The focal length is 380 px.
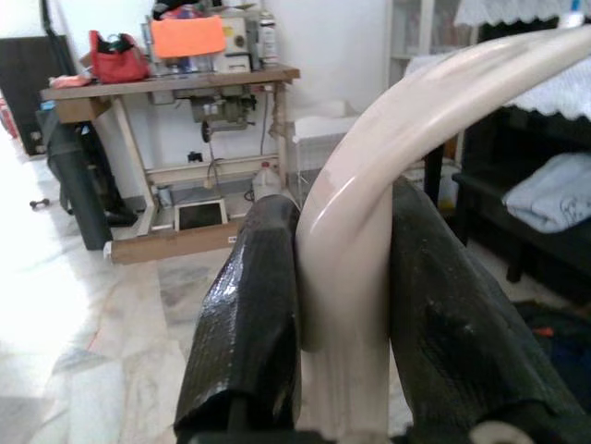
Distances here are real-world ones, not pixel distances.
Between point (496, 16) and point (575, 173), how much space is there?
64.2 cm

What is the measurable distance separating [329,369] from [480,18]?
146.2cm

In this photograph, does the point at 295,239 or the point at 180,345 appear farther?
the point at 180,345

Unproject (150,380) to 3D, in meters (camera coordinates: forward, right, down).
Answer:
(1.028, -0.403, 0.458)

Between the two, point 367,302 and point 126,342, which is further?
point 126,342

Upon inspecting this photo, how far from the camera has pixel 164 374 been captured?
1.044 m

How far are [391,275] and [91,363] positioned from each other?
1273mm

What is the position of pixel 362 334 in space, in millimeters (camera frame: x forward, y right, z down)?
(77, 14, 25)

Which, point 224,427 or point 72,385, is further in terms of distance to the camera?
point 72,385

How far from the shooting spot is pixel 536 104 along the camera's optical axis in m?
0.895

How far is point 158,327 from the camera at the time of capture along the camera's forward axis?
1.211 m

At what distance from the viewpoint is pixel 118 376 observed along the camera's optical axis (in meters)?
1.051

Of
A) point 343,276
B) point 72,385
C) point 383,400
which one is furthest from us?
point 72,385

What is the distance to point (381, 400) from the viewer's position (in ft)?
0.300

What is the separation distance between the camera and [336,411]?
0.289 ft

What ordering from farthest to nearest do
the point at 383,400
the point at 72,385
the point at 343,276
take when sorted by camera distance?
the point at 72,385 > the point at 383,400 > the point at 343,276

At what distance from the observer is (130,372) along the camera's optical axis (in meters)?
1.058

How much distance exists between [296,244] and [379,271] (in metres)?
0.017

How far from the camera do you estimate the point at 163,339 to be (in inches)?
45.94

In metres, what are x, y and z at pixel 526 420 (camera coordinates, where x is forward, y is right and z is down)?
(0.079, 0.049, 0.044)

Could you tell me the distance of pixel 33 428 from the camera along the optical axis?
3.041 feet

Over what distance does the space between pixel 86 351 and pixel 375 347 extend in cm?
131.0

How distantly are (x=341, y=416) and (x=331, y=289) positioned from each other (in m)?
0.039
